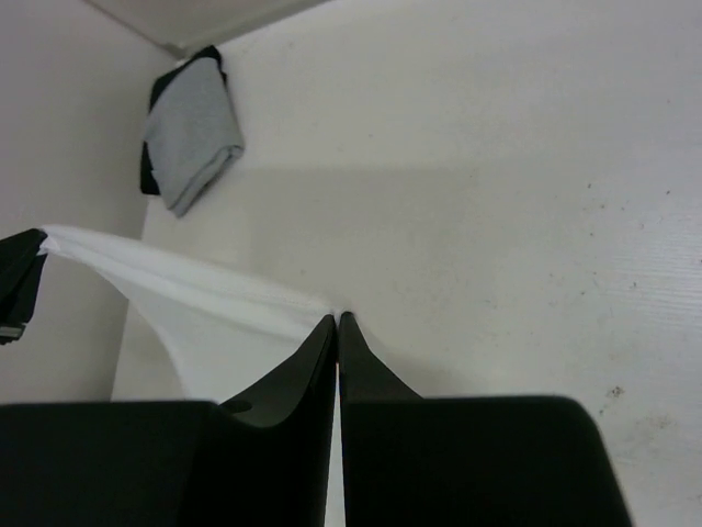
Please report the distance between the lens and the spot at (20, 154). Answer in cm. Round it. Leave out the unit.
65

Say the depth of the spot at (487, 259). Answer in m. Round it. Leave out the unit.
0.39

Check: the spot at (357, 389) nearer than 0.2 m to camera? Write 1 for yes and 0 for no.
1

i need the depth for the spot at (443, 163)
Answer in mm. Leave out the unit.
426

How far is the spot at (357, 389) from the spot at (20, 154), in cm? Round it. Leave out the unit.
79

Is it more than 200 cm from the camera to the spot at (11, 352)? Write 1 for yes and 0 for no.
0

